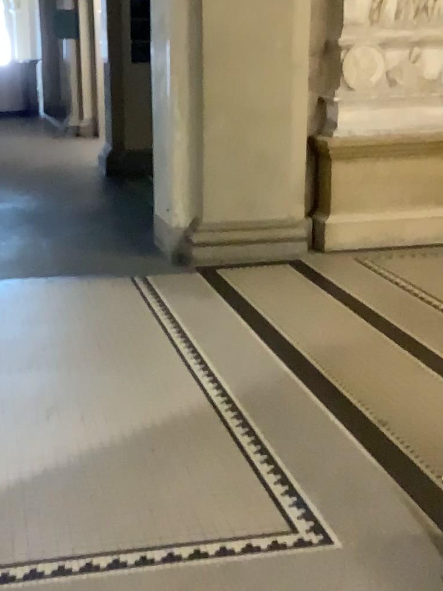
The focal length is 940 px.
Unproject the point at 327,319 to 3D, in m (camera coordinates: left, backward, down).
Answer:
(-0.55, -4.95, 0.12)

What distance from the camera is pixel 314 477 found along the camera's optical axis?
3257mm

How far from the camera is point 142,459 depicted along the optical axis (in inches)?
133

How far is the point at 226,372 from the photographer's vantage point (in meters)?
4.22

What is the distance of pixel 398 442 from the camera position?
11.6 feet

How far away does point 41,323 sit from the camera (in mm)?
4829

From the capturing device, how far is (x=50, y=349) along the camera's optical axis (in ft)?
14.6

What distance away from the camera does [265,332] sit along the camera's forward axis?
4.75m

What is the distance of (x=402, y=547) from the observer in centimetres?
284

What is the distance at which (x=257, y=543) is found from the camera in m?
2.84
